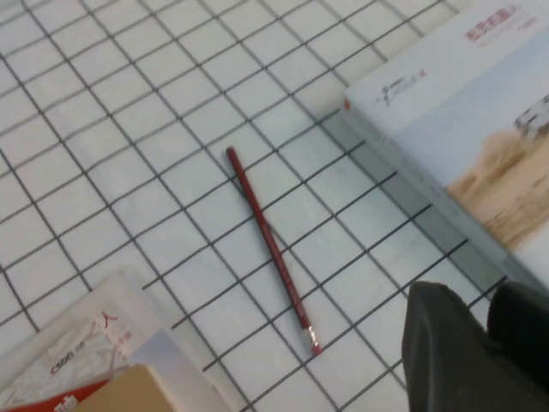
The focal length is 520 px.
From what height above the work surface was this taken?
It's 38.7 centimeters up.

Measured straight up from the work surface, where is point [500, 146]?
Its height is 3.4 centimeters.

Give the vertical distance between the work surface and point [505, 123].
It's 3.4 centimeters up.

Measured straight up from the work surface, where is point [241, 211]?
Its height is 0.0 centimeters.

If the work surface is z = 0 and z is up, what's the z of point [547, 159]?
It's 3.4 centimeters up.

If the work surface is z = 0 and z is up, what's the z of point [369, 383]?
It's 0.0 centimeters up.

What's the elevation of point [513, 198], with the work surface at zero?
Its height is 3.4 centimeters.

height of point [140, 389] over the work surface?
Its height is 3.5 centimeters.

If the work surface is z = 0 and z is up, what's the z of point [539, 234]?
It's 3.5 centimeters up.

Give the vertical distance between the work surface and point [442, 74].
It's 3.4 centimeters up.

